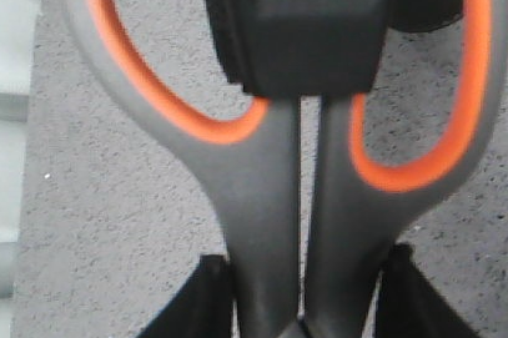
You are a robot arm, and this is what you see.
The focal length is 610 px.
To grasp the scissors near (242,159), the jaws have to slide left.
